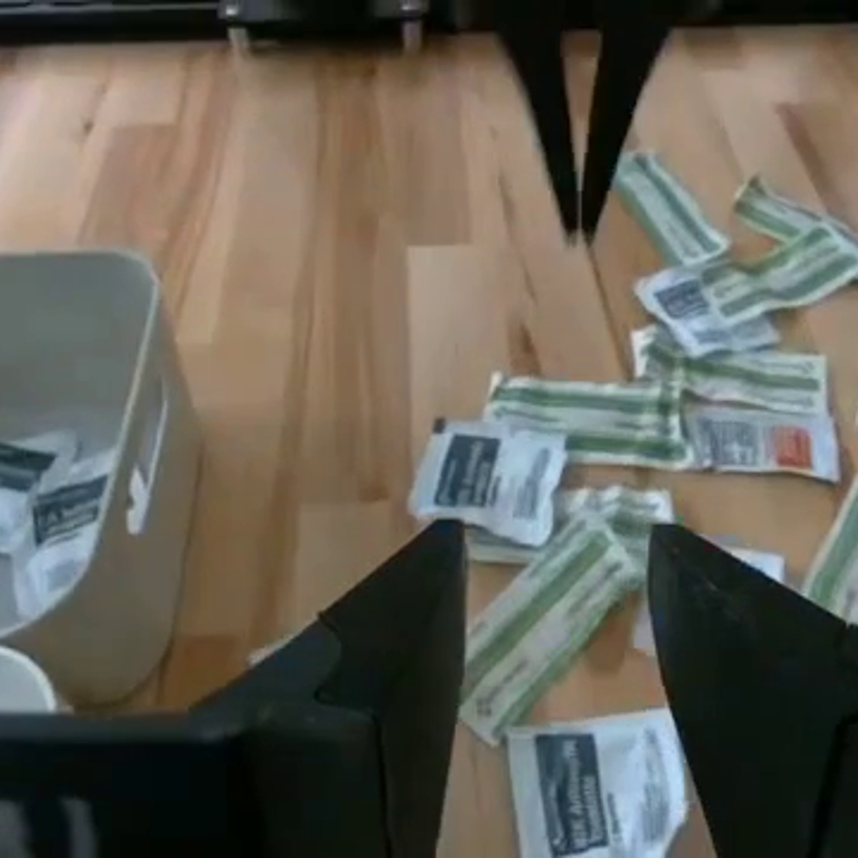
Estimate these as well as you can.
(1) In this wrist-cam shot, is the tray at (151, 392) on the left or the right side of the fingers?
Solution: left
(2) How far to go forward till I'm level with the tray at (151, 392)? Answer in cm. A rough figure will do. Don't use digits.
Solution: fourteen centimetres
(3) Distance the end effector must still advance to draw even with the green strip at (551, 613)? Answer in cm. A rough figure will do. Don't use digits.
Solution: fourteen centimetres
